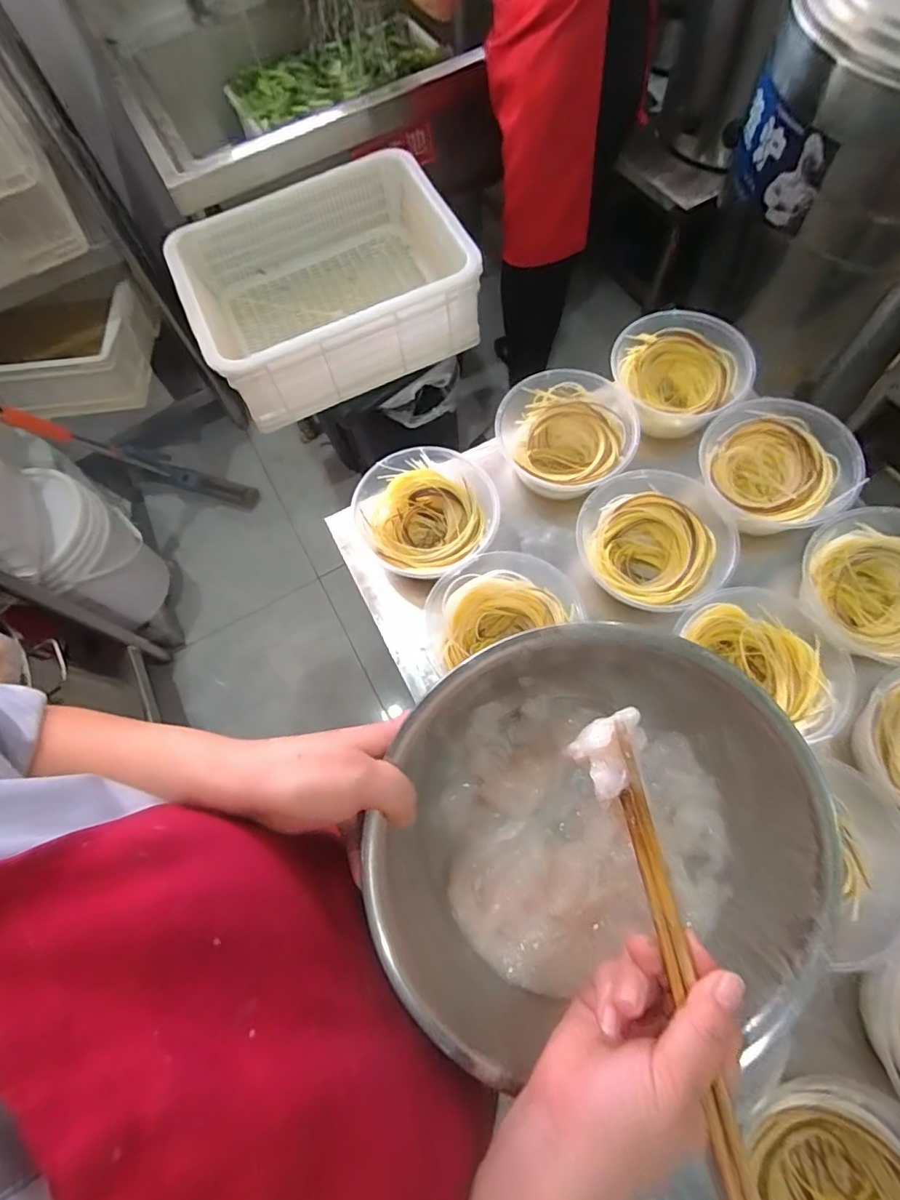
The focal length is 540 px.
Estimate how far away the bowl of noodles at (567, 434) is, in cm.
68.1
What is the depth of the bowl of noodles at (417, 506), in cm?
64.7
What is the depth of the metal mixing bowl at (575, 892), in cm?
35.4
